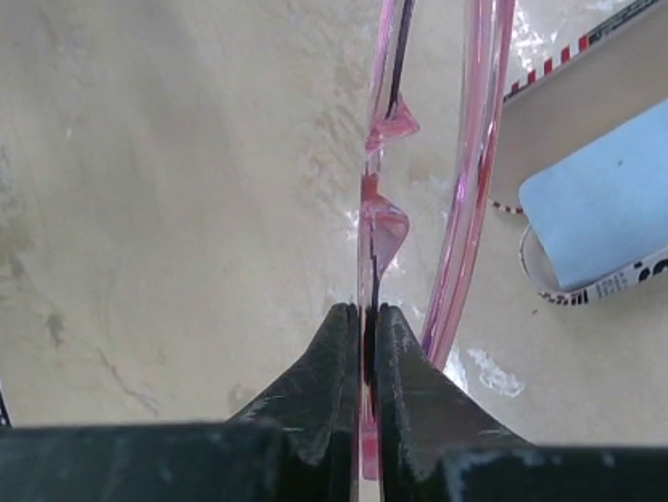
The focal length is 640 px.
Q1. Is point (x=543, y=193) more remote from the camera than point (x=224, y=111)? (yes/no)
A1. no

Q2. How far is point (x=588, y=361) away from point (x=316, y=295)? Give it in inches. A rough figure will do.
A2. 6 inches

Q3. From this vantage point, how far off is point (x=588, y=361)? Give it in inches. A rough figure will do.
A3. 11 inches

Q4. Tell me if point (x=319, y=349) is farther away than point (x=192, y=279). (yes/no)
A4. no

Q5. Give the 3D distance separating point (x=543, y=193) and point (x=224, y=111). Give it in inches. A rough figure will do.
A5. 8 inches

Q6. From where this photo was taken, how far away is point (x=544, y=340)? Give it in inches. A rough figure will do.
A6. 12 inches

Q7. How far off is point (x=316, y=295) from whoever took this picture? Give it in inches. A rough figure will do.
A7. 14 inches

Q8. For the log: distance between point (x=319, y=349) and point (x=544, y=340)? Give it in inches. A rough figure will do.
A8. 8 inches

